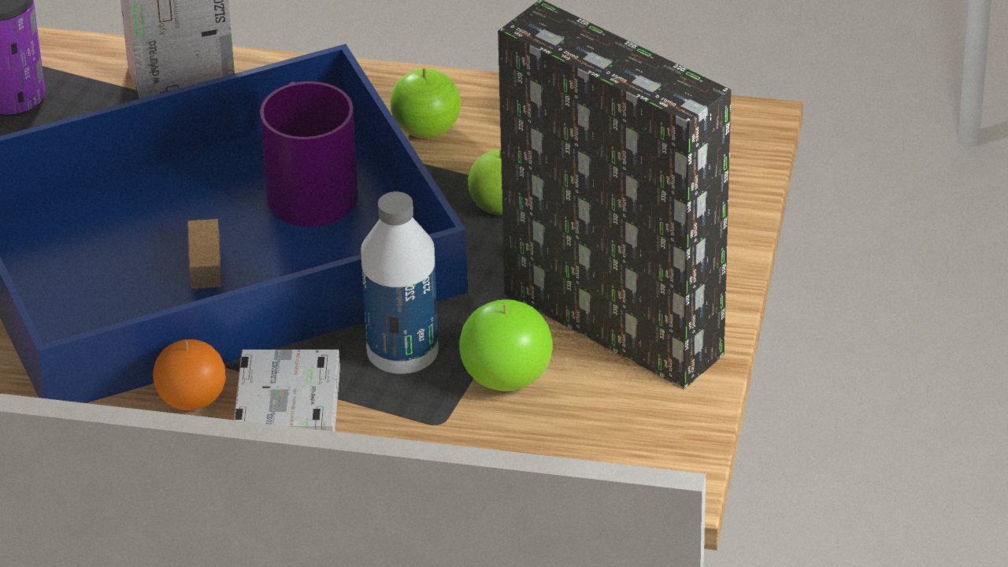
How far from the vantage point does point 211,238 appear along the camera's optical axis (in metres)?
3.433

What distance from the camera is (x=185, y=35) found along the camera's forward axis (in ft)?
11.802

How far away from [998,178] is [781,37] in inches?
15.64

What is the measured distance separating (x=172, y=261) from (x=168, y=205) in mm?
81

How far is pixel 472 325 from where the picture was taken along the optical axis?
328.1 cm

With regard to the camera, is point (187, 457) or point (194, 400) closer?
point (187, 457)

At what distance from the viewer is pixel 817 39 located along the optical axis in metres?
4.993

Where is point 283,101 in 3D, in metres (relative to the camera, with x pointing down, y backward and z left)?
(-0.168, -3.482, 0.205)

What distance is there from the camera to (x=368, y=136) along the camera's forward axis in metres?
3.565

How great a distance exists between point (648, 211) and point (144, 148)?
1.889 feet

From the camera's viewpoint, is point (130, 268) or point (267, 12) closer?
point (130, 268)

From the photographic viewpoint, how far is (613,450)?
3.254m

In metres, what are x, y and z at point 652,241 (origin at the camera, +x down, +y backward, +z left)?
(-0.036, -3.229, -0.127)

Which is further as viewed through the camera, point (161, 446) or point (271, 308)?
point (271, 308)

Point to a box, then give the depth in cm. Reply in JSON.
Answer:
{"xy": [204, 253], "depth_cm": 341.6}

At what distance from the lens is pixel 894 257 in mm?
4655

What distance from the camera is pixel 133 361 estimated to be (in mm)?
3304

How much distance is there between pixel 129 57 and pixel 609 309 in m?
0.610

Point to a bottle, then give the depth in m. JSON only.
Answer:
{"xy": [399, 289], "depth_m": 3.268}
